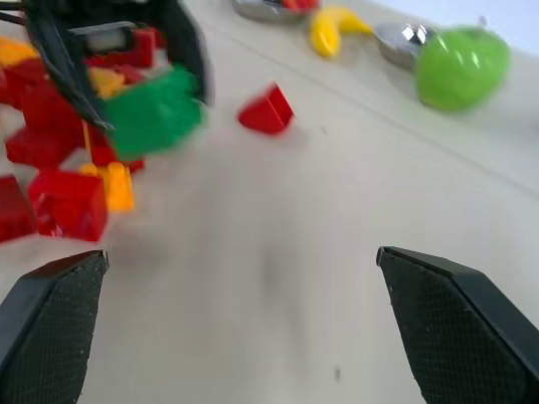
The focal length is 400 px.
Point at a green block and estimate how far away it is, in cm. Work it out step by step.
Pixel: (157, 111)
Opposite edges: (140, 83), (168, 147)
Span in pixels = sqrt((168 - 140)^2 + (147 - 83)^2) = 70 px
True span: about 3.2 cm
Distance = focal length * true span / span in pixels = 400 * 3.2 / 70 = 18.3 cm
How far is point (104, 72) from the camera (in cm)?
28.6
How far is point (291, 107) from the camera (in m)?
0.36
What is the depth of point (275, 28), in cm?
52.5
